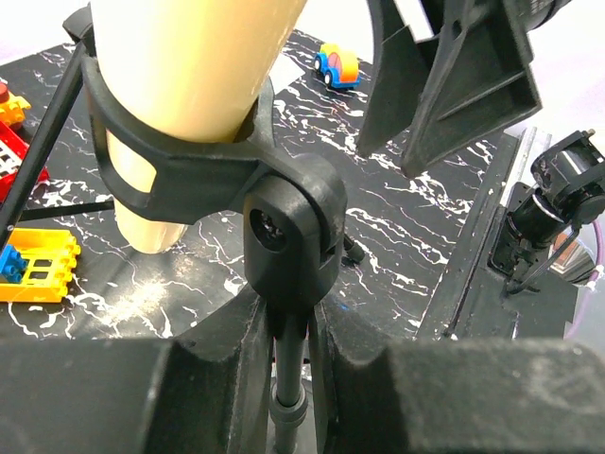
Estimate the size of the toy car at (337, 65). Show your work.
Actual span ≈ 8.4 cm
Endpoints: (337, 44), (337, 89)
Span in pixels = 89 − 44 = 45 px
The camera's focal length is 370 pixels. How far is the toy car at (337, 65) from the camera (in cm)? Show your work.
Depth = focal length × actual span ÷ span in pixels = 370 × 8.4 ÷ 45 = 69.1 cm
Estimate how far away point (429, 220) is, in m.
0.512
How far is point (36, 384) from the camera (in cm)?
3.1
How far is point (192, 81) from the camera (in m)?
0.070
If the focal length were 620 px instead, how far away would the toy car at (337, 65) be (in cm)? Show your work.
Depth = focal length × actual span ÷ span in pixels = 620 × 8.4 ÷ 45 = 115.7 cm
